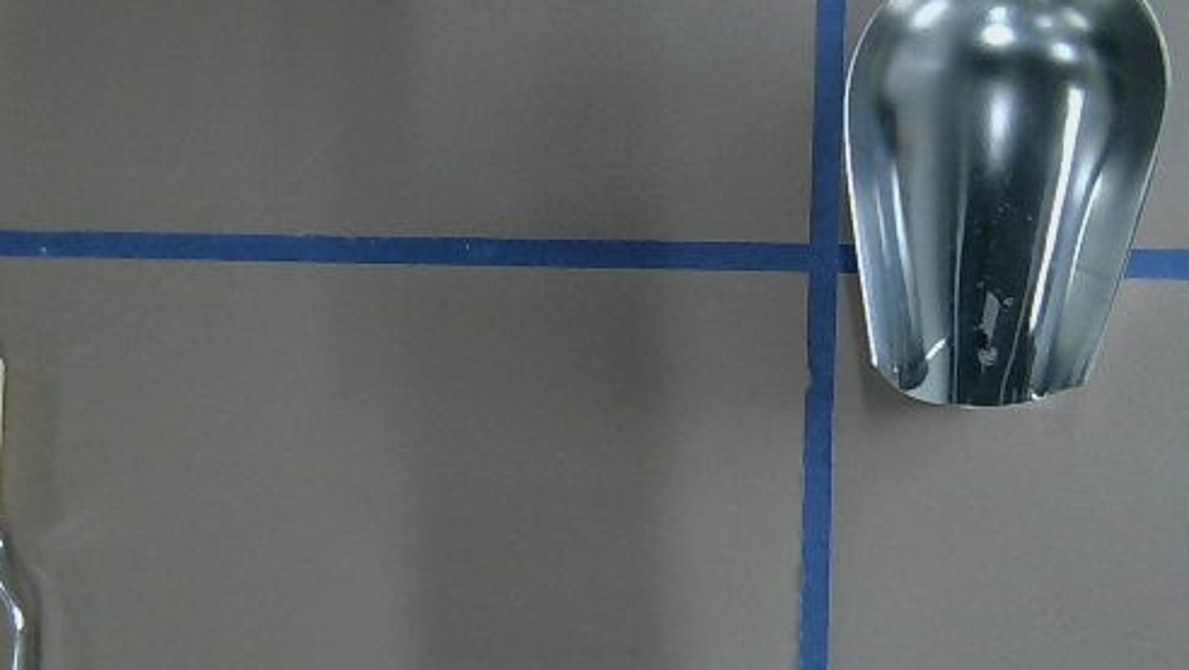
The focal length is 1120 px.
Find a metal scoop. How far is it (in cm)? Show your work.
Pixel: (1008, 76)
Edges: (851, 71), (1166, 71)
Apparent size = 1166 - 851 = 315 px
Physical size ≈ 9.4 cm
Distance from the camera = focal length * physical size / apparent size = 1120 * 9.4 / 315 = 33.4 cm
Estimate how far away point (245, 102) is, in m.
0.41
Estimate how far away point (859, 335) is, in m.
0.39
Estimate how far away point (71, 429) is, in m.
0.41
